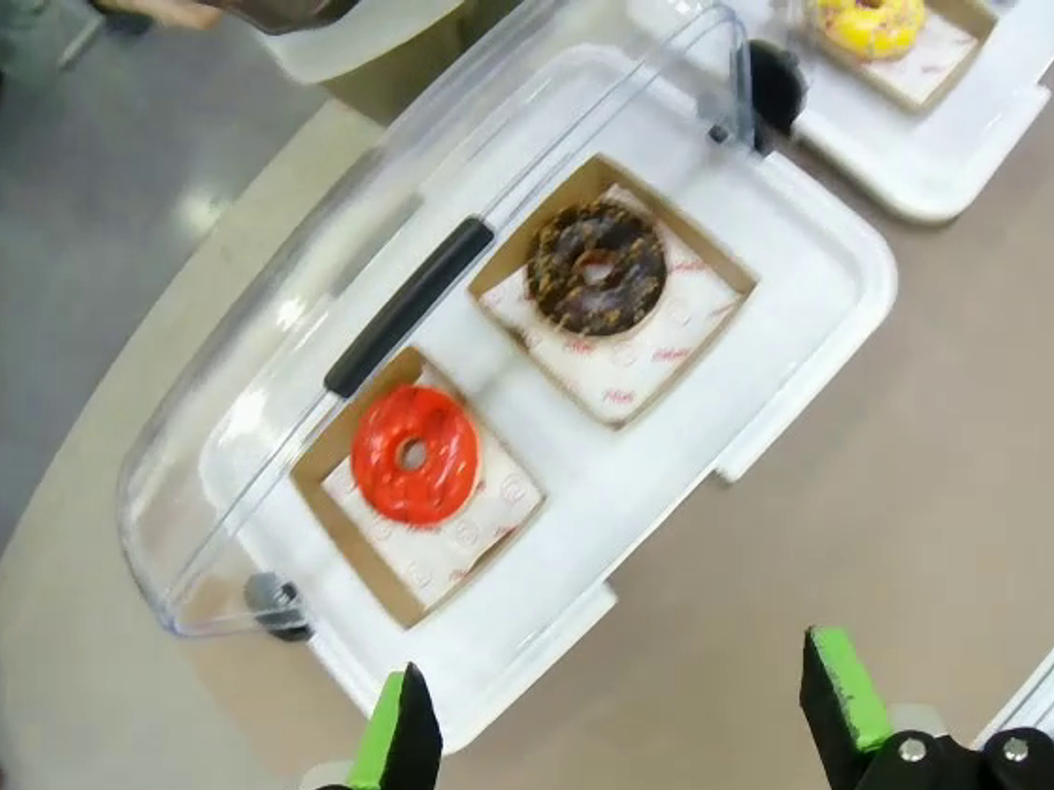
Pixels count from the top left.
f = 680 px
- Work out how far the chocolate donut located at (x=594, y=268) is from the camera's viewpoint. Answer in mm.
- 424 mm.
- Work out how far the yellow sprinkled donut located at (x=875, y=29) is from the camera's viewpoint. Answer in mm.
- 385 mm.
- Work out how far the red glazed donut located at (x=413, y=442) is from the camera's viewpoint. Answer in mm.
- 444 mm.
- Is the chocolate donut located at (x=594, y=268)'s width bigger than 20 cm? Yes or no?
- No.
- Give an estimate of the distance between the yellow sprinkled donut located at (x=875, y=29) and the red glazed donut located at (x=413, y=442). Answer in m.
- 0.45 m.
